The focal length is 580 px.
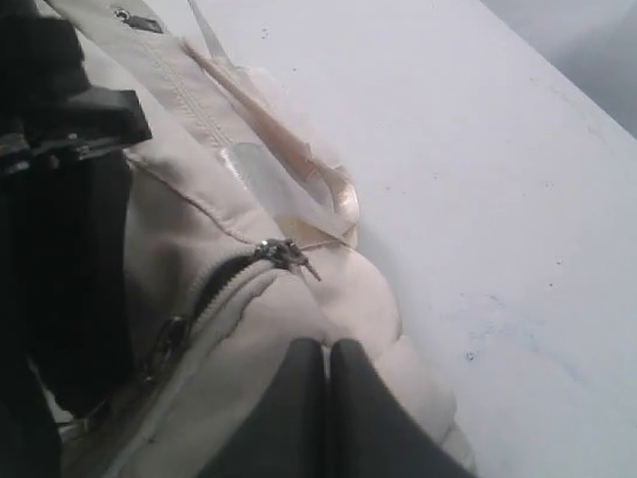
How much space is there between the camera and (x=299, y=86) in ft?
1.615

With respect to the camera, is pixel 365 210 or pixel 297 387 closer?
pixel 297 387

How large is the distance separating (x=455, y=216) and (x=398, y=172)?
5.7 centimetres

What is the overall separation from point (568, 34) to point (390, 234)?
0.329 m

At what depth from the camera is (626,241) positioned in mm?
494

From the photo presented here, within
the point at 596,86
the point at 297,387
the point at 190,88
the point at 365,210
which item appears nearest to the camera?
the point at 297,387

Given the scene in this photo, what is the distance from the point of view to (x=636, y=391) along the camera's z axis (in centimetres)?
42.0

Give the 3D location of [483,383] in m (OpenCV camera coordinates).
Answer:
(0.110, 0.097, 0.393)

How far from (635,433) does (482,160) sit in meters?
0.235

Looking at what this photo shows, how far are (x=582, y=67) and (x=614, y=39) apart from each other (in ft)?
0.137

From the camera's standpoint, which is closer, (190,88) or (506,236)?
(190,88)

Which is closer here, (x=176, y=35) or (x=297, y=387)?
(x=297, y=387)

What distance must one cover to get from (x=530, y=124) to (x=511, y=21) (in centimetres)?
16.0

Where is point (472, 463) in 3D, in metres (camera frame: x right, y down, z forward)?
(0.083, 0.121, 0.317)

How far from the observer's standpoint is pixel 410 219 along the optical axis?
44.9cm

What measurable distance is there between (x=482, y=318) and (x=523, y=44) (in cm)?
33.2

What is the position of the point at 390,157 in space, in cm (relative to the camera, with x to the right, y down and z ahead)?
(5.9, -6.8, 47.7)

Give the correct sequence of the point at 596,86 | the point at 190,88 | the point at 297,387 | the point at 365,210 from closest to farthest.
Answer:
the point at 297,387, the point at 190,88, the point at 365,210, the point at 596,86

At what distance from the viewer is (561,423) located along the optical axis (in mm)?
392

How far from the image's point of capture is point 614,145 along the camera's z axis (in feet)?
1.818

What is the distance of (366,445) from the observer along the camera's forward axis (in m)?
0.079

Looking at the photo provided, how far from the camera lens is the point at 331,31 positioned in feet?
1.768

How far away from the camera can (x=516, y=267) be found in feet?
1.475
